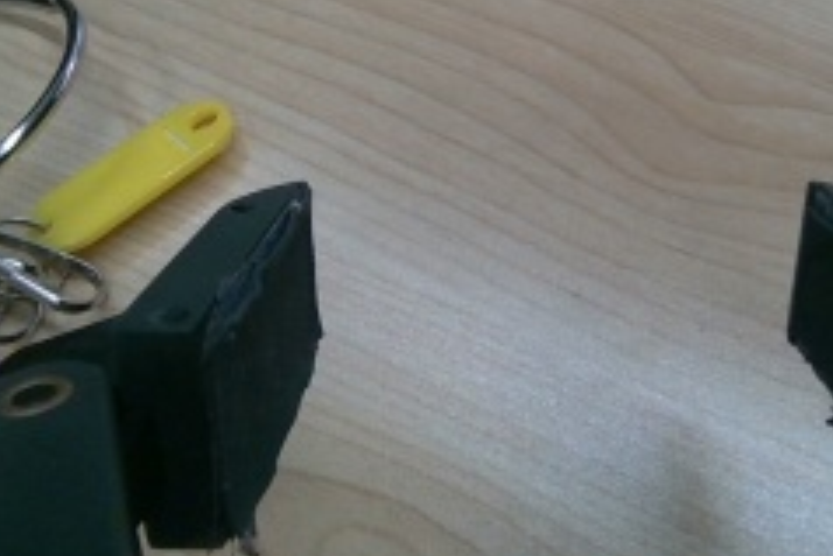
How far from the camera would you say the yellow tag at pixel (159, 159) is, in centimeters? 16.3 centimeters.
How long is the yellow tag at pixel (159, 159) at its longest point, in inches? 1.8 inches.
